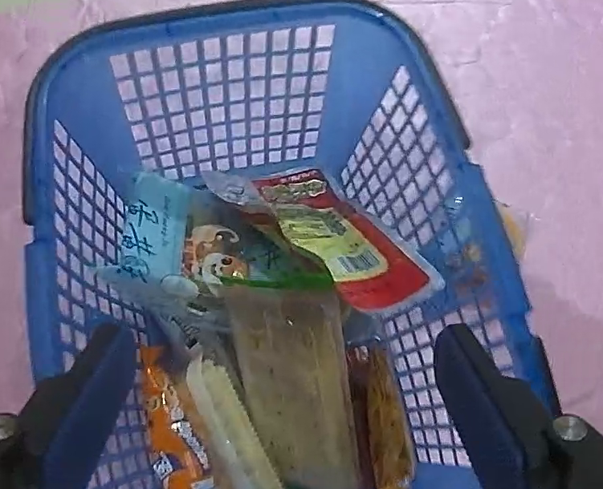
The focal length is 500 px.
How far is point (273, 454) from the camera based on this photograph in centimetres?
23.0

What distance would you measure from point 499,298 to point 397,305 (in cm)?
5.1

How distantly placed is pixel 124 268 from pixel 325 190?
0.138 meters

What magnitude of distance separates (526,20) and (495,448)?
0.434 m

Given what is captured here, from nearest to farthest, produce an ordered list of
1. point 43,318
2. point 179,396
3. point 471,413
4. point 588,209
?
point 471,413 < point 43,318 < point 179,396 < point 588,209

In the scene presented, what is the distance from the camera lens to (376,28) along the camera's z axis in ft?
0.687

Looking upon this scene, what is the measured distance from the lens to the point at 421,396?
0.247 metres

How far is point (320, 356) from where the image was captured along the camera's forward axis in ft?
0.652

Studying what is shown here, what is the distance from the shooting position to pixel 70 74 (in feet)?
0.614

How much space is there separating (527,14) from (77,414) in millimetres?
476

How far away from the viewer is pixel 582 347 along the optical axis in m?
0.292

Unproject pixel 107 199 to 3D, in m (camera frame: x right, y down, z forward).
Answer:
(-0.102, -0.023, 0.244)

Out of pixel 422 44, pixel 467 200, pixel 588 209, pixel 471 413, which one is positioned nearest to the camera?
pixel 471 413

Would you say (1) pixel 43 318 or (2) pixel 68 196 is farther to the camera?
(2) pixel 68 196

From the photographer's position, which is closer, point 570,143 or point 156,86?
point 156,86

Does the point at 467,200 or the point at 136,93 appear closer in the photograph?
the point at 467,200

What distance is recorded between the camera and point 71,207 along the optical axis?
0.627 ft

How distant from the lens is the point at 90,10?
34.3cm

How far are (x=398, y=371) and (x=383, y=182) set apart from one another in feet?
0.347

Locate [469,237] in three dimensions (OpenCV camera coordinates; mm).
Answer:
(66, -2, 186)

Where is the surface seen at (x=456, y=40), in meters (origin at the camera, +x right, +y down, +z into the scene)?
(0.131, -0.167, 0.370)

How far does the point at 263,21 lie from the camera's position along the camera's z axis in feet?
0.673

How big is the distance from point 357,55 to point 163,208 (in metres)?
0.122
